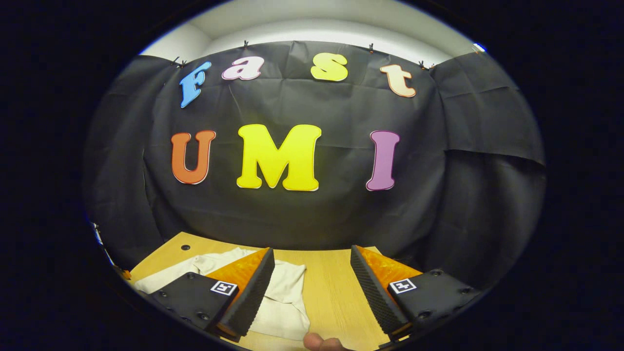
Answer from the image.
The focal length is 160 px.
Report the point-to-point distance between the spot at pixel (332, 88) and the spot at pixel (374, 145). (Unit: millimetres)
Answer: 373
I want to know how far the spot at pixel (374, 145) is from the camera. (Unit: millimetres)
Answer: 656
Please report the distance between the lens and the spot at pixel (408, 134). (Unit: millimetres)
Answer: 655
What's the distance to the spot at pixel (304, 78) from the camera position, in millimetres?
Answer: 608
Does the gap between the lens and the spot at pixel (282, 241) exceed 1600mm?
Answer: No
